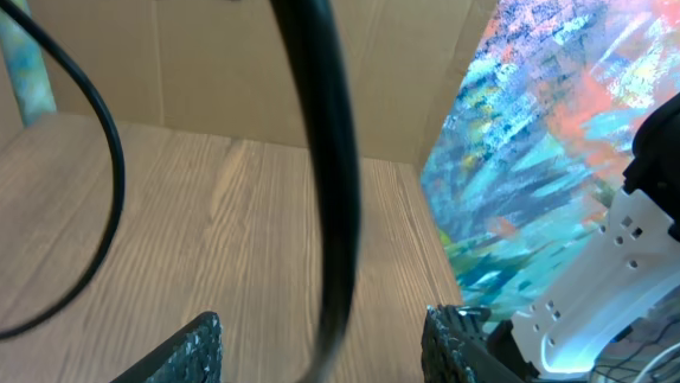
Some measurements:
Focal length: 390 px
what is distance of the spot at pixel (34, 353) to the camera It's roughly 42.5 cm from the lens.
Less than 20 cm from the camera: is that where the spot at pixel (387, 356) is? No
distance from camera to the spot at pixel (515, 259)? Estimated at 122.6 cm.
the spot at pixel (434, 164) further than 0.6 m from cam Yes
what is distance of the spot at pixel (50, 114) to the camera It's 76.9 cm away.
